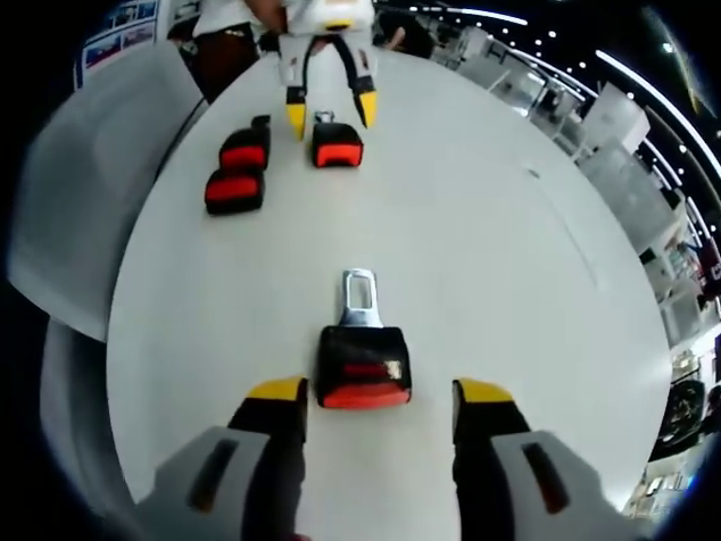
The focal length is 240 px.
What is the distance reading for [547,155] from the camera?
1.630 ft

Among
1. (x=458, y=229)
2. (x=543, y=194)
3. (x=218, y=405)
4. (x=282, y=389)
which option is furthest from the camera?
(x=543, y=194)

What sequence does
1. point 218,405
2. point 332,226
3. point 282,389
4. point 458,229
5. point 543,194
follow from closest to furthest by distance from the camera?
point 282,389 < point 218,405 < point 332,226 < point 458,229 < point 543,194

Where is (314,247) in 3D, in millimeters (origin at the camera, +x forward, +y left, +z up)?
(178, 35, 18)

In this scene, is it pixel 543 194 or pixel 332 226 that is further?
pixel 543 194

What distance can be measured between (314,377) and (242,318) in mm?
59

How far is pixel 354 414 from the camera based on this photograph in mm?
122

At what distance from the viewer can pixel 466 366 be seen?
14.7cm

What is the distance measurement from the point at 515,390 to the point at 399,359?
0.112m

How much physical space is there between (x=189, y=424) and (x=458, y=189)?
331mm

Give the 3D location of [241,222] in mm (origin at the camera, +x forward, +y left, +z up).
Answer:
(180, 99, 40)

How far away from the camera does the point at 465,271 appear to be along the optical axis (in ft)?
0.626

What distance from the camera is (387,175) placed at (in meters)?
0.241

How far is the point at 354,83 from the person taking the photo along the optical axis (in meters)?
0.208

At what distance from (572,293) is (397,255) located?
0.234 metres

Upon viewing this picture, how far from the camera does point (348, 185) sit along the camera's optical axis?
0.221 m

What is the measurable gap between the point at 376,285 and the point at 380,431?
98mm

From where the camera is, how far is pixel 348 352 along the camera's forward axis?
11.7cm

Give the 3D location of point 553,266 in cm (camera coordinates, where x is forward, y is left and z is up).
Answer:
(22.3, -23.2, 0.7)

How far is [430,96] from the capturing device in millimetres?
486

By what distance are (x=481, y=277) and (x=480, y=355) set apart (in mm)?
69

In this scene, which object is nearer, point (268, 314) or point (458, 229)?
point (268, 314)
